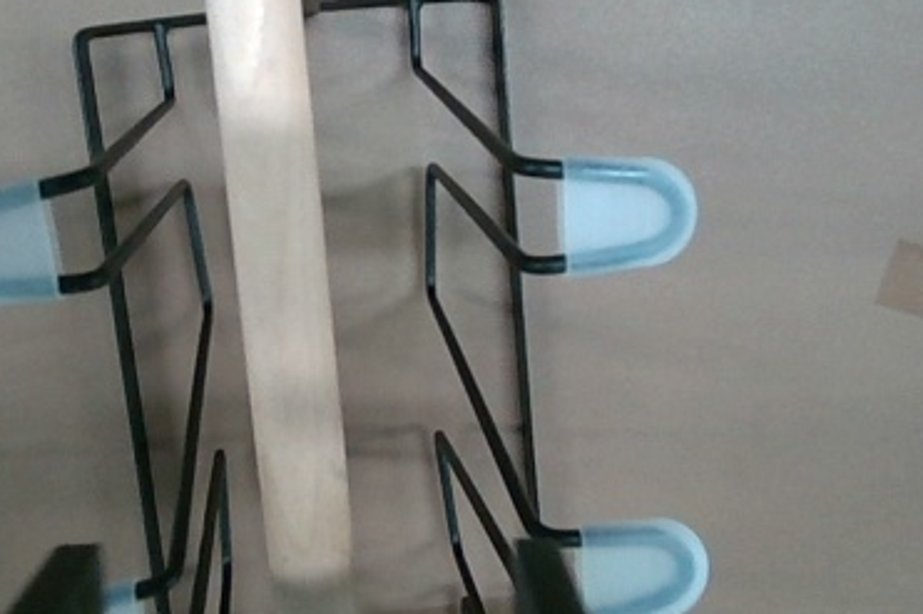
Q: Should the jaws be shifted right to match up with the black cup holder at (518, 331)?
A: Yes
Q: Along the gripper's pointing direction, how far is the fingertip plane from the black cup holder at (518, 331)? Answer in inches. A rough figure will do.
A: 6 in more.
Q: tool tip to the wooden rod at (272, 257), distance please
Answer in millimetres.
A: The gap is 59 mm.
